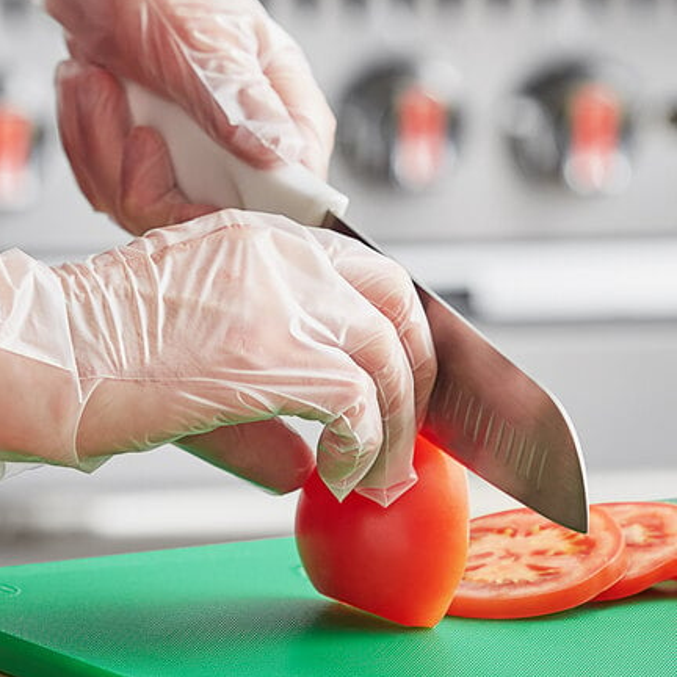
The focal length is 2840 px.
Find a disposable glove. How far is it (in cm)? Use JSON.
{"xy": [149, 356], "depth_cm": 108.5}
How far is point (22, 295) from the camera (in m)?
1.09
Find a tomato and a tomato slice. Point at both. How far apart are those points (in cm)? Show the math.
Tomato: pixel (389, 543), depth ≈ 113.9 cm
Tomato slice: pixel (536, 564), depth ≈ 119.1 cm
Offset across the image ≈ 6.7 cm
Depth offset = 119.1 - 113.9 = 5.2 cm
Distance = sqrt(offset across the image^2 + depth offset^2) = sqrt(6.7^2 + 5.2^2) = 8.5 cm
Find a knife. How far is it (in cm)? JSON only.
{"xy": [464, 356], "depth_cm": 113.4}
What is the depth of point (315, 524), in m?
1.16
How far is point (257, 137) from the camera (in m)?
1.23
